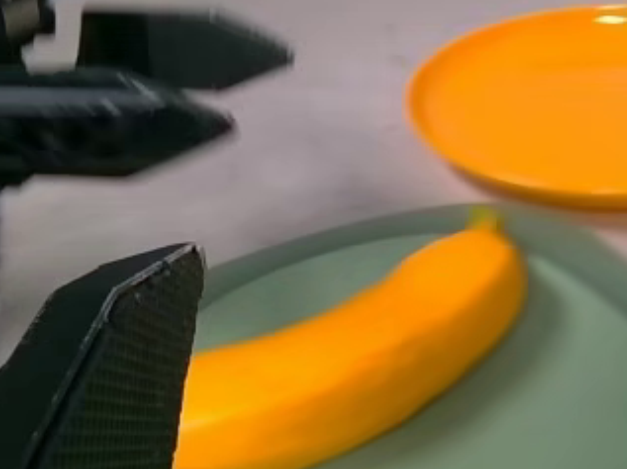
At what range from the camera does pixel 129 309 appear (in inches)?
3.11

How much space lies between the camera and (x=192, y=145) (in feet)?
0.700

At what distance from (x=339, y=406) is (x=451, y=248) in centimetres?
6.9

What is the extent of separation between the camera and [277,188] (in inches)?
14.54

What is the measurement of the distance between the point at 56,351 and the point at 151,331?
0.015 metres

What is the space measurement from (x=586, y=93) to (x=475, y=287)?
0.658 feet

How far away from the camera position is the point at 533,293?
0.272 meters

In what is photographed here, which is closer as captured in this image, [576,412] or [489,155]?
[576,412]

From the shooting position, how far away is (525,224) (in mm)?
305

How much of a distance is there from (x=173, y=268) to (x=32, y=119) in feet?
0.462

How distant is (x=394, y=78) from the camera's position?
45.4 centimetres

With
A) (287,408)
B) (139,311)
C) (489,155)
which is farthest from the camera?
(489,155)

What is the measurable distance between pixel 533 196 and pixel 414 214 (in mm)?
50

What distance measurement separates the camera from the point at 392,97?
43.1 centimetres

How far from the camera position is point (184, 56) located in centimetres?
28.2

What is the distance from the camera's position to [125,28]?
0.283 metres

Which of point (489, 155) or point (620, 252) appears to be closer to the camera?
point (620, 252)

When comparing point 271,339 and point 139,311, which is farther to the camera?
point 271,339

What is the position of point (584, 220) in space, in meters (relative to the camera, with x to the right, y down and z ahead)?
(0.108, -0.006, 0.301)

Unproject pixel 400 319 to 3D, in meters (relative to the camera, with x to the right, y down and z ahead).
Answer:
(0.026, 0.025, 0.225)

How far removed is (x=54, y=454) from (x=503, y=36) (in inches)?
16.35

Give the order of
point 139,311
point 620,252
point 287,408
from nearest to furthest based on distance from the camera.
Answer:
1. point 139,311
2. point 287,408
3. point 620,252

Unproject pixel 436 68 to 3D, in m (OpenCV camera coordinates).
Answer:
(0.065, -0.089, 0.408)
